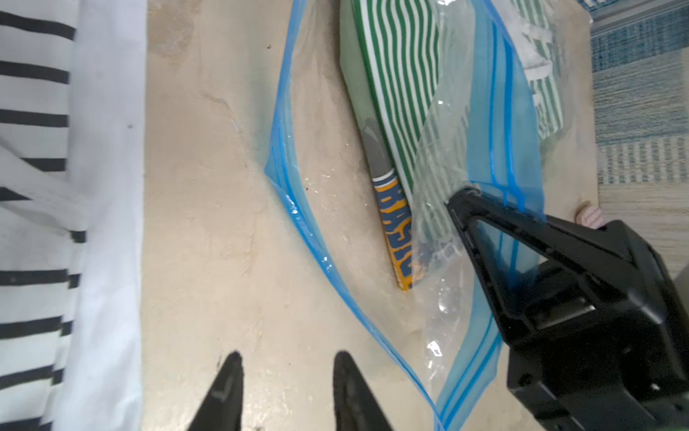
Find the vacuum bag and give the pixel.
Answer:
[454,327]

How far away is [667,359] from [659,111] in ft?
2.05

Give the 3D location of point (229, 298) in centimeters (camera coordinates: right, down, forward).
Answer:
(-7.0, 4.5, 19.3)

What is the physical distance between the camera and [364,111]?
0.809 ft

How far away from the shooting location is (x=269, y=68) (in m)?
0.21

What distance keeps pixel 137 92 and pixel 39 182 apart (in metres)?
0.06

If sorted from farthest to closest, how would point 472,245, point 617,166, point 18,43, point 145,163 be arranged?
point 617,166, point 472,245, point 145,163, point 18,43

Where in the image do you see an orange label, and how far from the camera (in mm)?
[395, 240], 271 mm

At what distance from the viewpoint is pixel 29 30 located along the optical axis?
113 millimetres

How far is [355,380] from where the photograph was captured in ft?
0.30

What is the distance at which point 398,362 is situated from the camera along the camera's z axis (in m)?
0.29

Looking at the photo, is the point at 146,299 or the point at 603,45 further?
the point at 603,45

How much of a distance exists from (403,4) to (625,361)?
23.7cm

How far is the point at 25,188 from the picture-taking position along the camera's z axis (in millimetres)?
115

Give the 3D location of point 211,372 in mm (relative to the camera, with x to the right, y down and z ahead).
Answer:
(-77, 83, 187)

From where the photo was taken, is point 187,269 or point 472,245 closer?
point 187,269

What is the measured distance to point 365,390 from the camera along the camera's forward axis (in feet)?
0.29

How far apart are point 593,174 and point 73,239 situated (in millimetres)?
733

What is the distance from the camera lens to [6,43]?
0.11 meters
